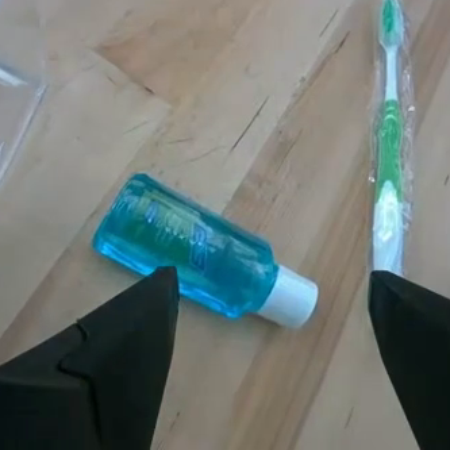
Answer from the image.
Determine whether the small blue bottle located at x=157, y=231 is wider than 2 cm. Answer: Yep
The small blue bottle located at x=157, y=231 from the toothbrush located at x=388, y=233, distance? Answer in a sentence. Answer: The real-world distance between the small blue bottle located at x=157, y=231 and the toothbrush located at x=388, y=233 is approximately 11.2 cm.
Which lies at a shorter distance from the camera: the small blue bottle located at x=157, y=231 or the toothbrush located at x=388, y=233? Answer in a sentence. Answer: Of the small blue bottle located at x=157, y=231 and the toothbrush located at x=388, y=233, the camera is closer to the small blue bottle.
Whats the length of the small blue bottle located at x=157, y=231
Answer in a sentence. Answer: Physically, the small blue bottle located at x=157, y=231 is about 8.8 cm in length.
